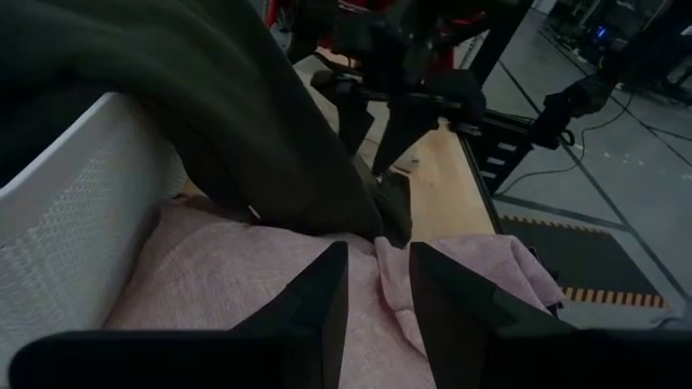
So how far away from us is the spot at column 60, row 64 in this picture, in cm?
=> Estimated at 17.5cm.
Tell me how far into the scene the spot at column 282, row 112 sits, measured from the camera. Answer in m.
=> 0.270m from the camera.
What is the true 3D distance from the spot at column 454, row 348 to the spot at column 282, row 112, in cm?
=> The distance is about 23.2cm.
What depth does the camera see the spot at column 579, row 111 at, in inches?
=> About 30.7in from the camera.
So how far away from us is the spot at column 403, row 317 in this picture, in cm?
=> Somewhere near 29.5cm.
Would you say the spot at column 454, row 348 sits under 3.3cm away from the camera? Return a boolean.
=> false
